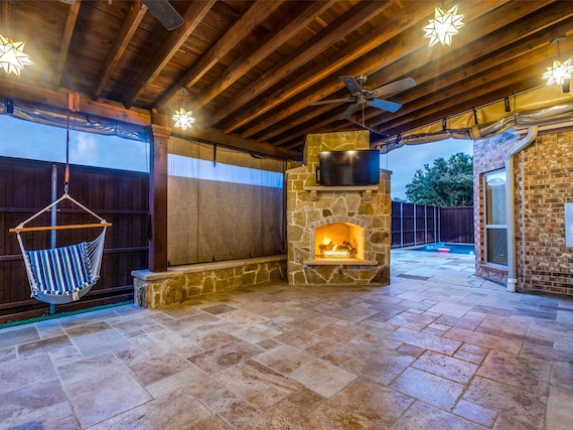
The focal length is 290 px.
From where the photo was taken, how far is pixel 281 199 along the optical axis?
6030 millimetres

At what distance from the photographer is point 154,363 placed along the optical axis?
7.48 ft

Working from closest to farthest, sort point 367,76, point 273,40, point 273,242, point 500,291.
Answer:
point 273,40 → point 367,76 → point 500,291 → point 273,242

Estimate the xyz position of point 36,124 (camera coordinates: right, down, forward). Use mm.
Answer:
(-3261, -1181, 3658)

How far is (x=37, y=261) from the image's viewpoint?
9.74 feet

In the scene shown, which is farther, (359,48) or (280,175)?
(280,175)

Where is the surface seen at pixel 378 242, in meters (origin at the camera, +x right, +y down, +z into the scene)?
(1.61, 0.48, 5.06)

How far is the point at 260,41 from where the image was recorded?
2.77 meters

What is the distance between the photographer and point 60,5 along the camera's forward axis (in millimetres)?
2194

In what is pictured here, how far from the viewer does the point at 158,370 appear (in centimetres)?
217

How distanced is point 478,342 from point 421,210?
922cm

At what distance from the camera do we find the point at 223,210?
16.6 ft

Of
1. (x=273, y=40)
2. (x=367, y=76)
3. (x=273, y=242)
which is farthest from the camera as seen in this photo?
(x=273, y=242)

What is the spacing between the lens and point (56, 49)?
8.87 feet

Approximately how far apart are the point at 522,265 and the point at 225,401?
4.85m

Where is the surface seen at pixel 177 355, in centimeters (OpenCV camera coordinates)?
(-92, 119, 239)

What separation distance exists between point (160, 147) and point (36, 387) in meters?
3.04

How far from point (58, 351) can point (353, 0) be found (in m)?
3.91

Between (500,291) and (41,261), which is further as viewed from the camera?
(500,291)

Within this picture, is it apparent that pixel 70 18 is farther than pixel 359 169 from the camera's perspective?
No

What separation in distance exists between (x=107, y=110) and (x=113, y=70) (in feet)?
2.77

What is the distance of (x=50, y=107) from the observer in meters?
3.37

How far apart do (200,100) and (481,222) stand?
531cm
